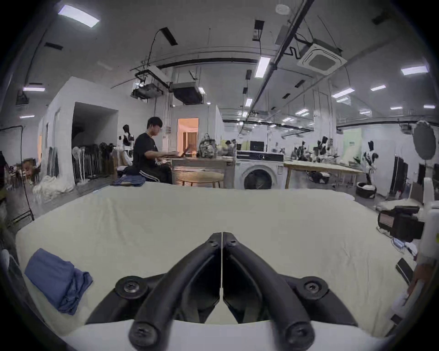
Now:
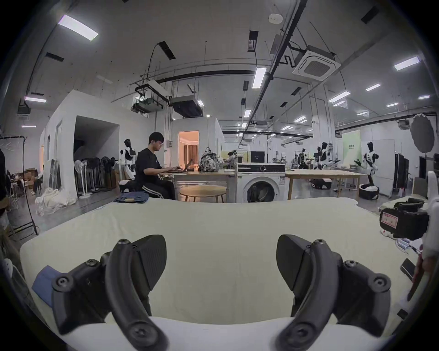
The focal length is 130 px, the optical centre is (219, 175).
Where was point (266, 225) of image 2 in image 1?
[262, 211]
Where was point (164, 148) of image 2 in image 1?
[163, 134]
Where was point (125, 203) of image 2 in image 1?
[122, 186]
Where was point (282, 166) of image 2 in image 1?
[281, 156]
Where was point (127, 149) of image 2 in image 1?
[126, 134]
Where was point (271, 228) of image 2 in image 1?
[266, 214]
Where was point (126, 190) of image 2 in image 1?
[124, 175]
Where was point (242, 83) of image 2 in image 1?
[244, 72]
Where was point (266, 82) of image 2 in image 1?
[269, 72]
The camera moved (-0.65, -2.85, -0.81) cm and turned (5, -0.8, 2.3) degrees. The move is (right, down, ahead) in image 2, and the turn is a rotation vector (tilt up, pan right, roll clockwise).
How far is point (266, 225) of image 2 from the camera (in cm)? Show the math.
In image 1: (262, 211)
Lens distortion: small
Without the rotation = (262, 211) rotated by (-5, 0.8, -2.3) degrees = (267, 222)
Disparity in y = 222 - 225 = -3 px, too small to triangulate
Depth ≈ 62.3 cm
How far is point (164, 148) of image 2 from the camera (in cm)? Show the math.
In image 1: (163, 134)
Lens distortion: too large to triangulate
Depth ≈ 584.6 cm
